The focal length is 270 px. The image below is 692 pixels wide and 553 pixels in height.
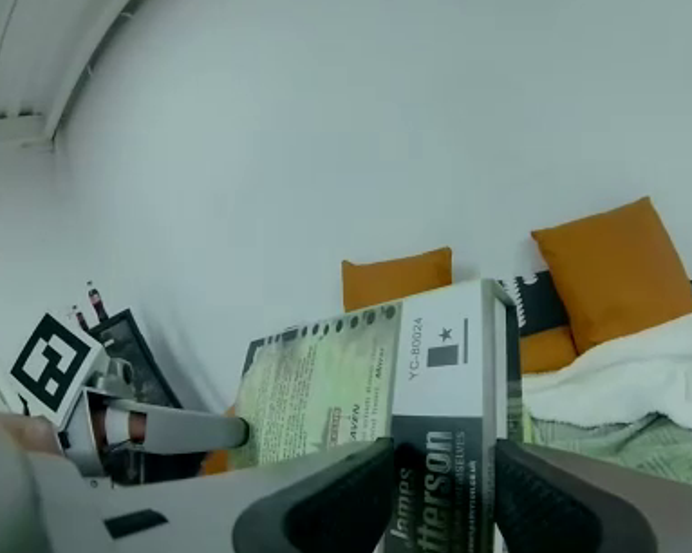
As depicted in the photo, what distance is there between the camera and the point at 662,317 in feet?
1.178

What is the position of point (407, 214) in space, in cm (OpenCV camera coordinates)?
(19.2, -20.7, 87.4)

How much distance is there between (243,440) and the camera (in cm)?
21.3

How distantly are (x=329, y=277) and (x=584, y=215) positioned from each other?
0.917 metres

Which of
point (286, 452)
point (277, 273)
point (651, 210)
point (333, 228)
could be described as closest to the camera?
point (286, 452)

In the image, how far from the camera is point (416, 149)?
31.73 inches

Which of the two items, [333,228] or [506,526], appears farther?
[333,228]

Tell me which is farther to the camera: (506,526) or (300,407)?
(300,407)

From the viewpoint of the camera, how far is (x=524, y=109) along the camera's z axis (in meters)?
0.625

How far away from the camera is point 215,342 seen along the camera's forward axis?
1.574 metres

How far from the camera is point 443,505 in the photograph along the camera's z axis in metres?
0.078

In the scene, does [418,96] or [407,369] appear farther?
[418,96]

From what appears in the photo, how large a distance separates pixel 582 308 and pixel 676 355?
0.270 meters

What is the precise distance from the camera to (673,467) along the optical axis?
16.9 cm

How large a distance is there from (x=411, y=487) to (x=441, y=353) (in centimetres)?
5.7

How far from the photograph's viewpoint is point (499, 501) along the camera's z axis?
2.57 inches

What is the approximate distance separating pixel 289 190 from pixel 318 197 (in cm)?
12.8

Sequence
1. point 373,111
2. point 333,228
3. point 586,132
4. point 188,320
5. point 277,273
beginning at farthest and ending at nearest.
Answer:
point 188,320, point 277,273, point 333,228, point 373,111, point 586,132

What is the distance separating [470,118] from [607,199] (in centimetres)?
49.5

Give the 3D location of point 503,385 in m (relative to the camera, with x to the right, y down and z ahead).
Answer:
(0.061, 0.044, 0.090)

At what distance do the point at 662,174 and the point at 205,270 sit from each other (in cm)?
191.9

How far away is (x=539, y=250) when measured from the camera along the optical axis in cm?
70.3

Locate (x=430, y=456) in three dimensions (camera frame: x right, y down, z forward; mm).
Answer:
(29, 70, 88)
